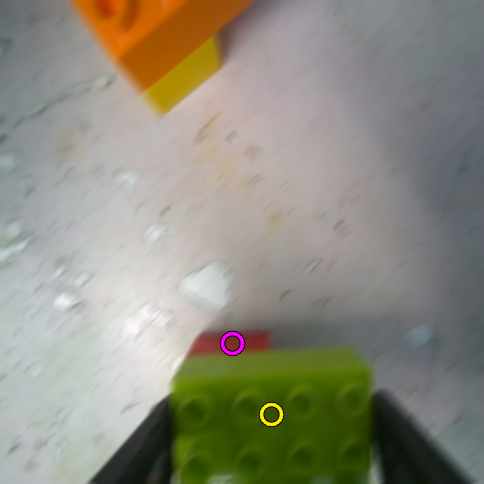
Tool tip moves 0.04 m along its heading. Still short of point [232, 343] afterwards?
Nope
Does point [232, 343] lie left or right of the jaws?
Left
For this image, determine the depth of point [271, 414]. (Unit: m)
About 0.085 m
